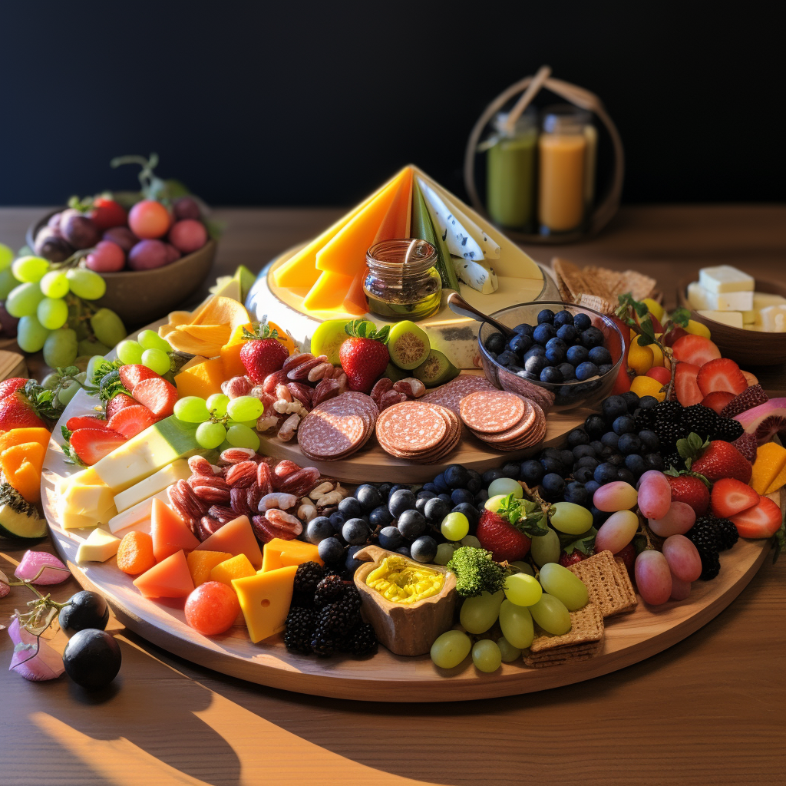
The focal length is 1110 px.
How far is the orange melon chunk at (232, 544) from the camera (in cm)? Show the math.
Edge pixels: (197, 546), (261, 565)
True span ≈ 4.4 cm
Span in the image = √((261 − 197)² + (565 − 546)²) = 67 px
Distance from the camera = focal length × true span ÷ span in the image = 1110 × 4.4 ÷ 67 = 72.9 cm
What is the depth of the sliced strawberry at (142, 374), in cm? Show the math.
Edge pixels: (126, 388), (156, 372)
True span ≈ 2.6 cm
Span in the image = √((156 − 126)² + (388 − 372)²) = 34 px
Distance from the camera = focal length × true span ÷ span in the image = 1110 × 2.6 ÷ 34 = 84.9 cm
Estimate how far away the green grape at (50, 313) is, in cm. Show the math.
Edge pixels: (51, 298), (51, 329)
True span ≈ 2.7 cm
Span in the image = 329 − 298 = 31 px
Distance from the camera = focal length × true span ÷ span in the image = 1110 × 2.7 ÷ 31 = 96.7 cm
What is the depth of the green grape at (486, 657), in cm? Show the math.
Edge pixels: (486, 639), (486, 672)
True span ≈ 2.0 cm
Span in the image = 672 − 639 = 33 px
Distance from the camera = focal length × true span ÷ span in the image = 1110 × 2.0 ÷ 33 = 67.3 cm
